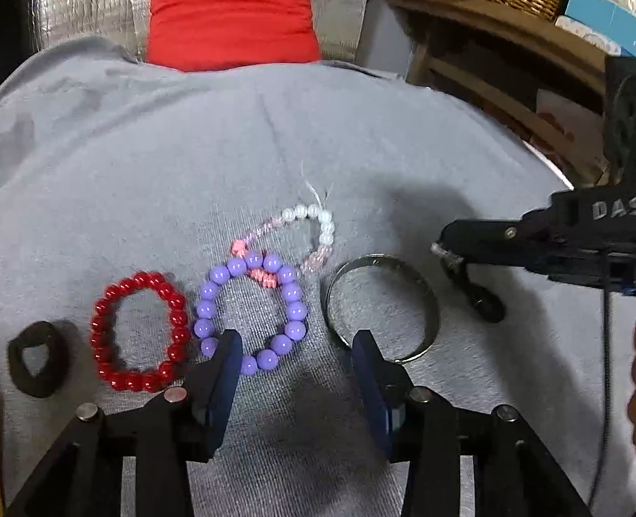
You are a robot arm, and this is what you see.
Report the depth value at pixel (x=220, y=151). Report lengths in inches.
9.1 inches.
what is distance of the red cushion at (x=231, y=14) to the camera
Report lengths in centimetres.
48.4 centimetres.
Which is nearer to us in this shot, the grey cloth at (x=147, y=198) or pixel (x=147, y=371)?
Pixel (x=147, y=371).
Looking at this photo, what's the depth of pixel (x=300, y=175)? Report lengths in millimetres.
217 millimetres.
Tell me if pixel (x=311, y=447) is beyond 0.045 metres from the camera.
Yes.
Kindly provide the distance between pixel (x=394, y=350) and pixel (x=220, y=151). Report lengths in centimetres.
20.0 centimetres.
